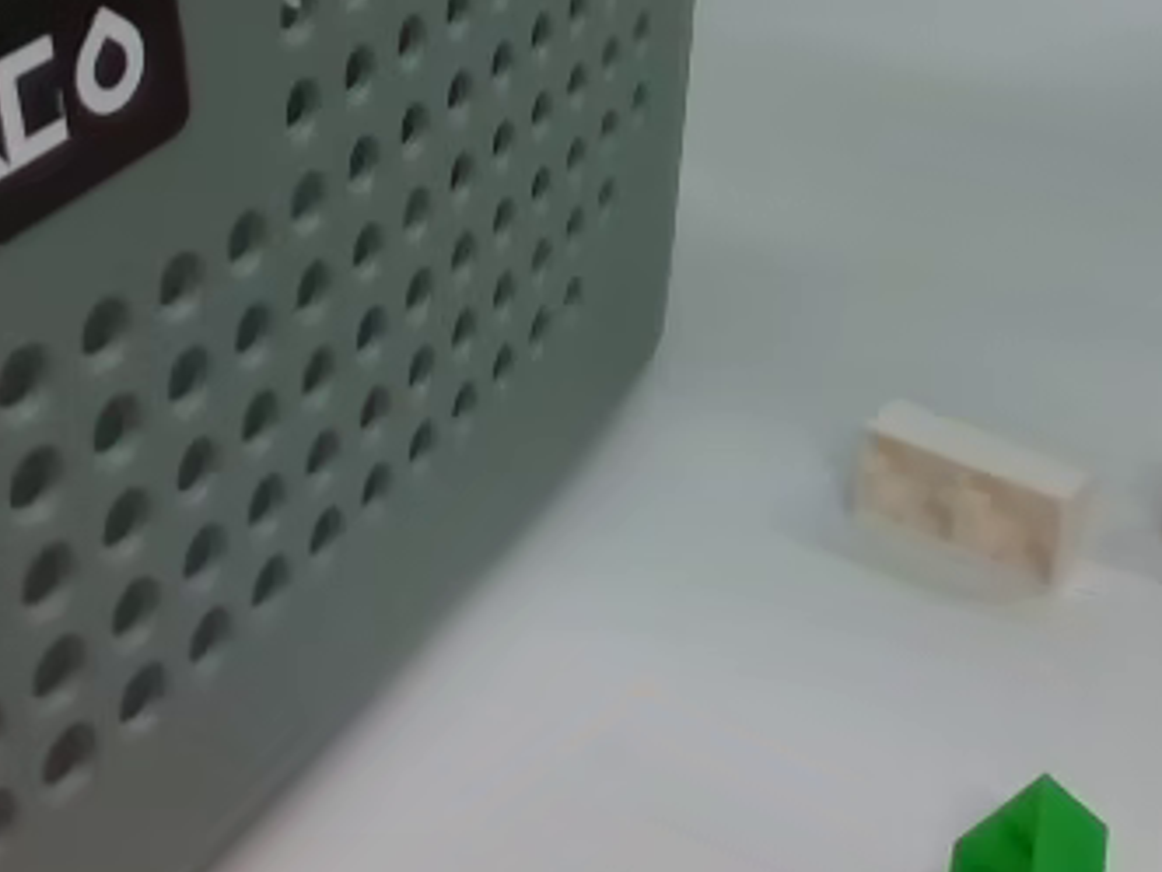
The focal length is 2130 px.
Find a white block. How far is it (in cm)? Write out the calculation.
Location: (946, 481)
Opposite edges: (864, 451), (1083, 536)
Size in pixels = sqrt((1083 - 864)**2 + (536 - 451)**2) = 235 px
Physical size ~ 3.2 cm
Distance from the camera = focal length * physical size / size in pixels = 2130 * 3.2 / 235 = 29.0 cm
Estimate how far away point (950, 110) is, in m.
0.437
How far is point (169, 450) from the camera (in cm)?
20.1
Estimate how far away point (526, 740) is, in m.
0.262
